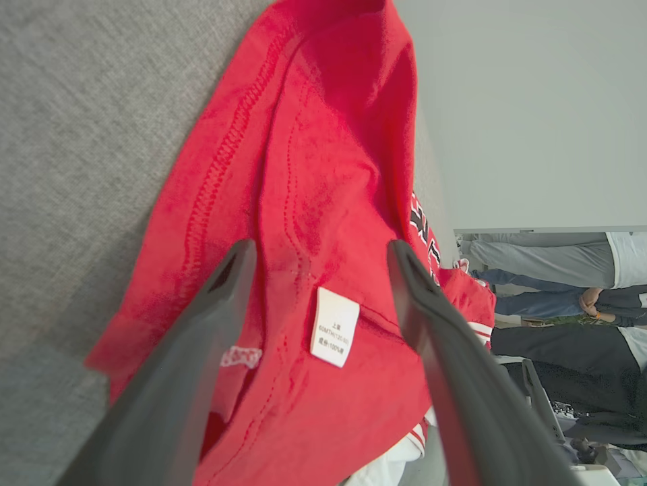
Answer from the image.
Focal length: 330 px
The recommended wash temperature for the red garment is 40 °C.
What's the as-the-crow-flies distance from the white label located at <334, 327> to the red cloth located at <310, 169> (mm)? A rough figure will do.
70 millimeters
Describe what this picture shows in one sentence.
Two dark gripper fingers are positioned over a crumpled red garment with a white label on a grey fabric surface, with people standing in the background.
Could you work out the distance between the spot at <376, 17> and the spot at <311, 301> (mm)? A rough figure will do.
112 millimeters
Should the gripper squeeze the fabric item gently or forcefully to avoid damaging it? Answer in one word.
Gently
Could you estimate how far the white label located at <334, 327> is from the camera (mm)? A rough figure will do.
146 millimeters
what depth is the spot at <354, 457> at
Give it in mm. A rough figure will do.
187 millimeters
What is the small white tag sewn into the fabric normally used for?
Showing size and material information
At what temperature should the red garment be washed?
40 °C
